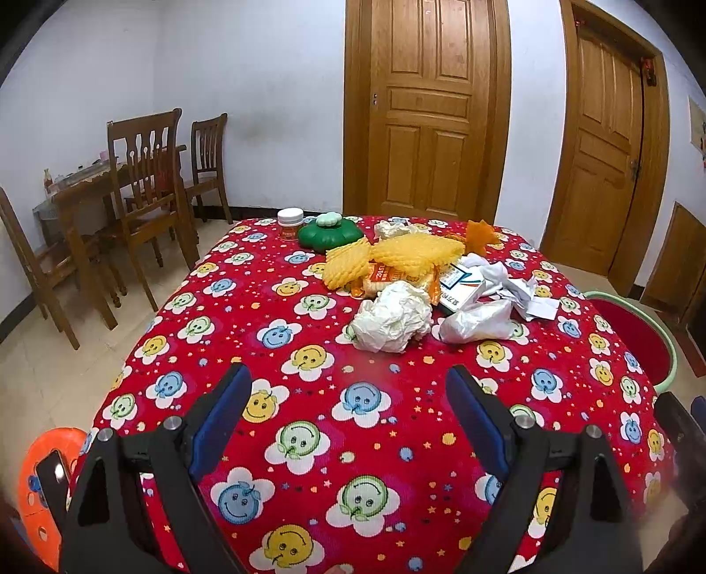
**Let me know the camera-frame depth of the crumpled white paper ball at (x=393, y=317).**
The crumpled white paper ball at (x=393, y=317) sits about 199 millimetres away.

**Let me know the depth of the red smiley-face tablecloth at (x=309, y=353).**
The red smiley-face tablecloth at (x=309, y=353) sits about 220 millimetres away.

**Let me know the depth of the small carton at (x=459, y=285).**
The small carton at (x=459, y=285) sits about 255 millimetres away.

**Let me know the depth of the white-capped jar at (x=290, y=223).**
The white-capped jar at (x=290, y=223) sits about 395 millimetres away.

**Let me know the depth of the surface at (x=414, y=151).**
The surface at (x=414, y=151) sits about 1589 millimetres away.

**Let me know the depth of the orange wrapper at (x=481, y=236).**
The orange wrapper at (x=481, y=236) sits about 291 millimetres away.

